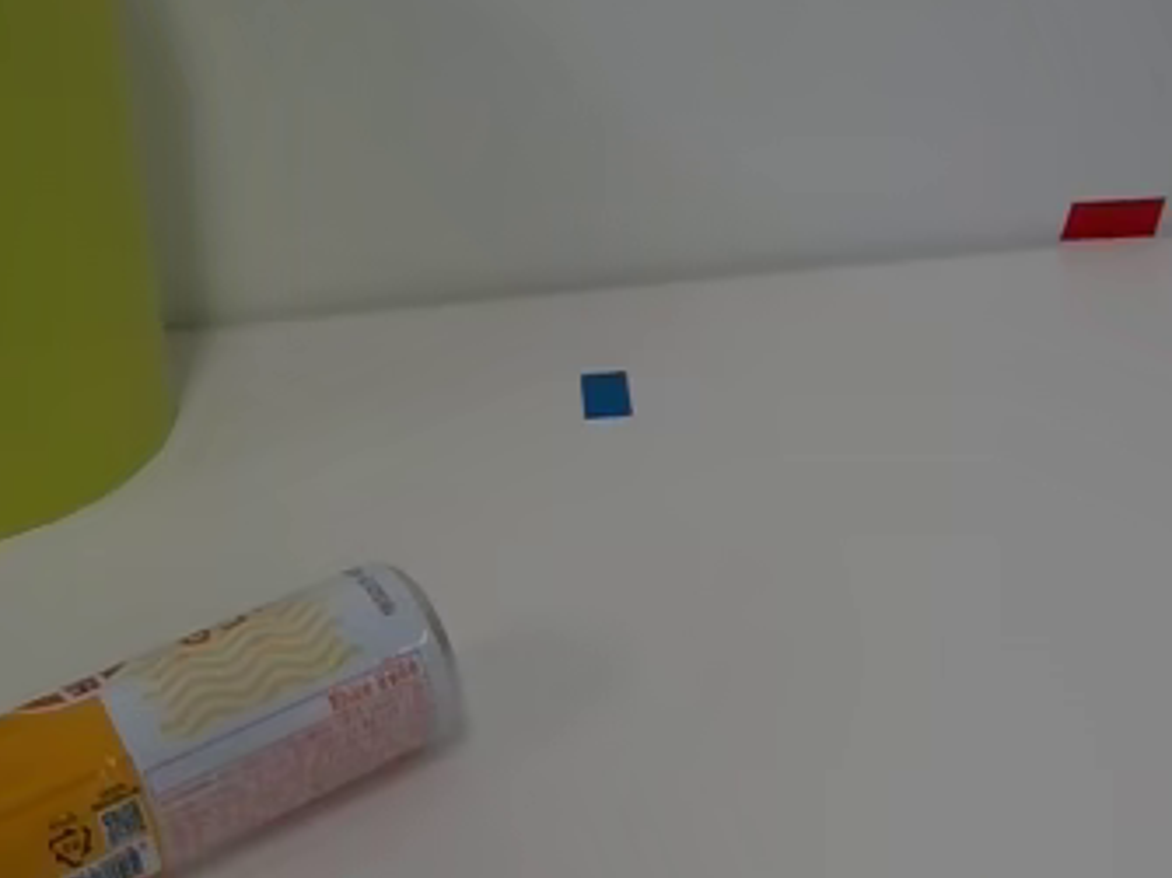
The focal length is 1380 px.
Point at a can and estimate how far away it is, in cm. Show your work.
Position in the image: (194, 746)
Edge pixels: (150, 655), (238, 842)
Apparent span = √((238 − 150)² + (842 − 655)²) = 207 px
Actual span ≈ 5.2 cm
Distance from the camera = focal length × actual span / apparent span = 1380 × 5.2 / 207 = 34.7 cm
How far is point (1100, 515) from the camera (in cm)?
45.5
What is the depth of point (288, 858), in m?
0.359
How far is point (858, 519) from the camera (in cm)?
46.5
